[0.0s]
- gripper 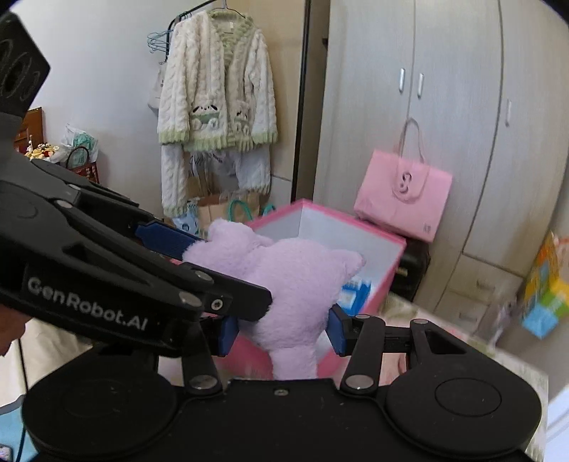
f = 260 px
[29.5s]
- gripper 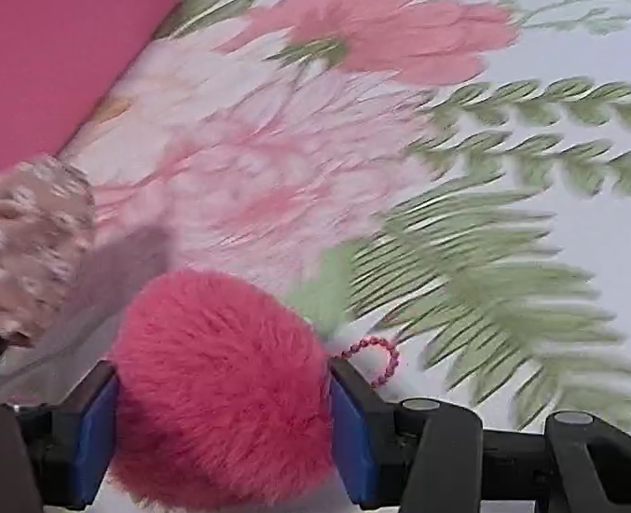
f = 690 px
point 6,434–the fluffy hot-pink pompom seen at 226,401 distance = 50 millimetres
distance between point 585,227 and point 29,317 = 173 millimetres
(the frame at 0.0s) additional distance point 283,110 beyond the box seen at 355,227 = 758 millimetres
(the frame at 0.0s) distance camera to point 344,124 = 963 millimetres
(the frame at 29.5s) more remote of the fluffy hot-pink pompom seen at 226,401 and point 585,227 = Point 585,227
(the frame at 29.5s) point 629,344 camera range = 177 millimetres
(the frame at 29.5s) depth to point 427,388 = 188 millimetres
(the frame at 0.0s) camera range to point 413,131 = 829 millimetres
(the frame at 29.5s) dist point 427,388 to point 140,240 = 136 millimetres
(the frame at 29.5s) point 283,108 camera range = 310 millimetres
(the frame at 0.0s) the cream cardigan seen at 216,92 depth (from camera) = 920 millimetres
